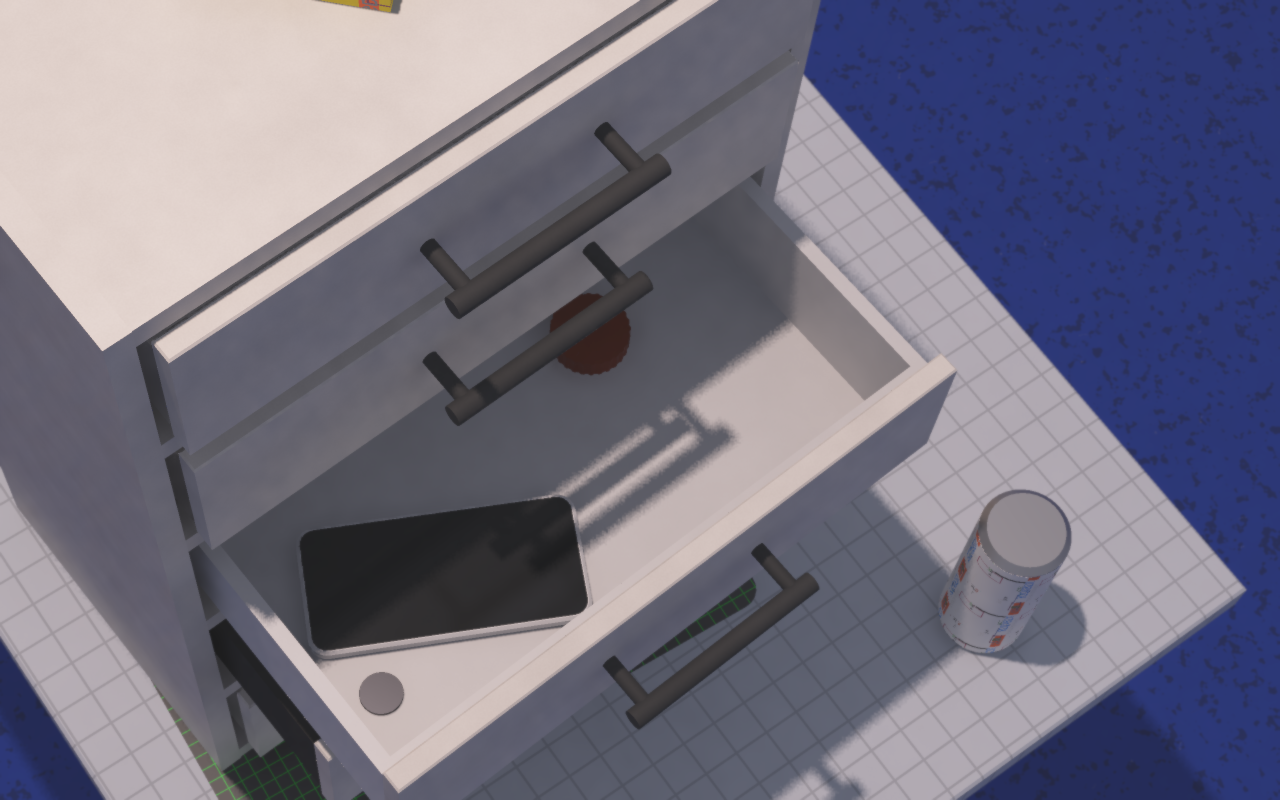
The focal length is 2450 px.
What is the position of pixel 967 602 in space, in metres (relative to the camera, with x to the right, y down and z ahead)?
(0.191, 0.118, 1.427)

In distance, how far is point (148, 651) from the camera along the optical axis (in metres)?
1.366

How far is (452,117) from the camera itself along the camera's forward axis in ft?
3.236

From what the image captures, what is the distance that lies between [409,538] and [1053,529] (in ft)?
1.228

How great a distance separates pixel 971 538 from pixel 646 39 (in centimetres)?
47.0

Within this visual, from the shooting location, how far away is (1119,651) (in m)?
1.487

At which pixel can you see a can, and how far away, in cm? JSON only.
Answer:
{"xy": [1004, 570], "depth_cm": 136.4}

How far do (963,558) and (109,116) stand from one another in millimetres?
626

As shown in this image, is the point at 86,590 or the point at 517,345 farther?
the point at 86,590

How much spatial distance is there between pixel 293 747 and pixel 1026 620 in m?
0.442

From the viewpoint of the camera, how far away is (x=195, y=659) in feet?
4.095

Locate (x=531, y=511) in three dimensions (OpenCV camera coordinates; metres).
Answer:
(-0.055, 0.057, 1.245)

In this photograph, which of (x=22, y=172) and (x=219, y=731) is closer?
(x=22, y=172)

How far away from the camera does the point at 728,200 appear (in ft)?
4.218

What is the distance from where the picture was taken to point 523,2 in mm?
1013

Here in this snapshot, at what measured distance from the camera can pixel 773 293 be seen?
51.51 inches

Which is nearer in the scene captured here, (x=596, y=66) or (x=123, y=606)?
(x=596, y=66)

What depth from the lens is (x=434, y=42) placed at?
1.001 meters
